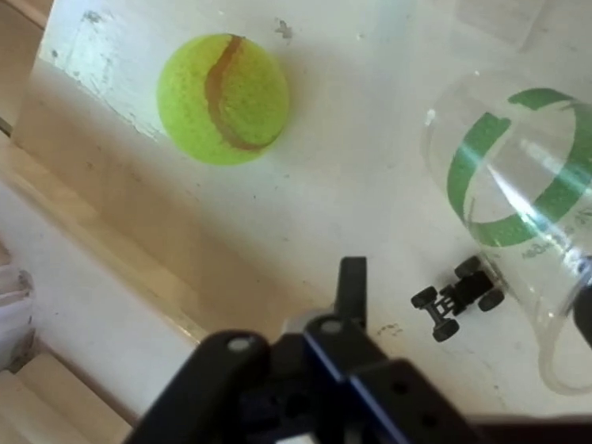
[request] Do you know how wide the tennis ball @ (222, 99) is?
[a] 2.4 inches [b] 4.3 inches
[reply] [a]
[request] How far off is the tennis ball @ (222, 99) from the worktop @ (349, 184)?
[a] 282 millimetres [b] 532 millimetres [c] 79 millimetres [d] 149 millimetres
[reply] [c]
